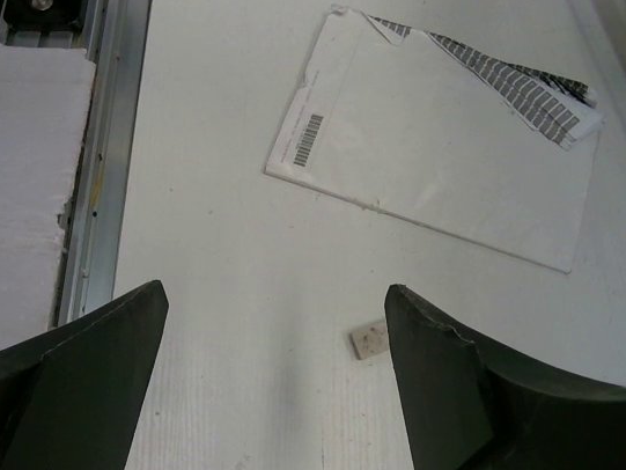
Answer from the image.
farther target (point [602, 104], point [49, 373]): point [602, 104]
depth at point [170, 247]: 34.9cm
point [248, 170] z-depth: 37.6cm
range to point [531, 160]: 38.9cm
